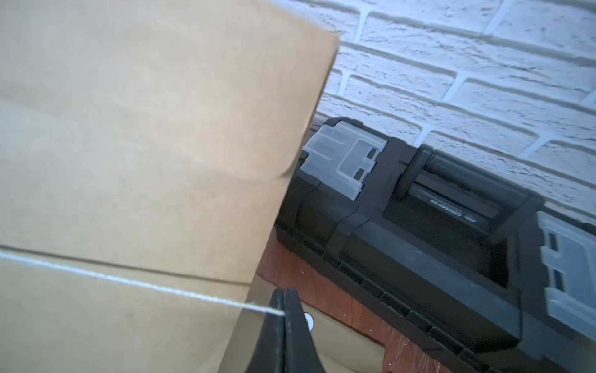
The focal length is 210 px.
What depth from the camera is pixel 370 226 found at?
9.19 inches

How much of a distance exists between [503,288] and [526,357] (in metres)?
0.050

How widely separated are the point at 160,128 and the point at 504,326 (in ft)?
0.967

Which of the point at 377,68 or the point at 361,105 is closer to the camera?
the point at 377,68

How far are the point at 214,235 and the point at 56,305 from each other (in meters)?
0.072

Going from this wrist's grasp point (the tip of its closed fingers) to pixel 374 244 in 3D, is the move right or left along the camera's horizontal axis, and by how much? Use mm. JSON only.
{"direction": "right", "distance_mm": 93}

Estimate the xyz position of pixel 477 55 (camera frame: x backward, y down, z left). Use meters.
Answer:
(-0.284, -0.162, -0.260)

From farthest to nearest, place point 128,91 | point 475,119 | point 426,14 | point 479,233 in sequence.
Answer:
point 475,119 > point 426,14 > point 479,233 > point 128,91

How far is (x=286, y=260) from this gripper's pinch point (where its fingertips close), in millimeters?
293

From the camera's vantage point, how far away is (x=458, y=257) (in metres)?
0.226

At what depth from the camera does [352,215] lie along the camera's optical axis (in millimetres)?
239

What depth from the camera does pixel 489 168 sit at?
0.371 metres

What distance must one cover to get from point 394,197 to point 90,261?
0.917 feet

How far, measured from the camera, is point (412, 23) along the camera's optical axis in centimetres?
29.1

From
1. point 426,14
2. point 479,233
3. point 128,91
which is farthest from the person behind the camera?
point 426,14

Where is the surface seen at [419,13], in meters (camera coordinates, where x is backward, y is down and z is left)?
(-0.282, -0.213, -0.179)

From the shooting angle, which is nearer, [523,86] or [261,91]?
[261,91]

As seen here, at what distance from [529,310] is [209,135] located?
30.0 cm

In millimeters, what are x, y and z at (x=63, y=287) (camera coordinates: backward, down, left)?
(-83, 39, 89)

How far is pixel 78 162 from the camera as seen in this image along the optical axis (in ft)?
0.218

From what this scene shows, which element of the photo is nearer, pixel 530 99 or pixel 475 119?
pixel 530 99

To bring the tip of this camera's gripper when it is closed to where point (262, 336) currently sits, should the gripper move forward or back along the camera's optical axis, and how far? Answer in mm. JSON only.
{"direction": "back", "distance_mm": 27}

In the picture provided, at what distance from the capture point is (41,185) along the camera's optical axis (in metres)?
0.068

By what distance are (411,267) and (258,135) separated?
0.219m

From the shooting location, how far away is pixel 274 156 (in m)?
0.070

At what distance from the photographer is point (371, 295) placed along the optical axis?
268 mm

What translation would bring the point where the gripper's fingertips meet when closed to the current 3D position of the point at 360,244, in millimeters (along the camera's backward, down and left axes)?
(-141, 14, -82)
